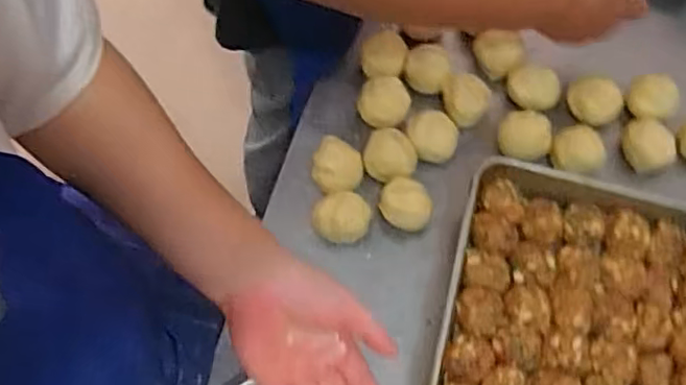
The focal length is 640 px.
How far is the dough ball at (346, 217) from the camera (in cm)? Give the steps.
Edge pixels: (311, 217), (371, 217)
Real size ≈ 6.2 cm
Size in the image = 371 - 311 = 60 px
Depth = focal length * real size / size in the image = 640 * 6.2 / 60 = 66.1 cm
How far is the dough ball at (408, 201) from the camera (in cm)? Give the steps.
Edge pixels: (405, 176), (405, 231)
Real size ≈ 5.7 cm
Size in the image = 231 - 176 = 55 px
Depth = focal length * real size / size in the image = 640 * 5.7 / 55 = 66.3 cm
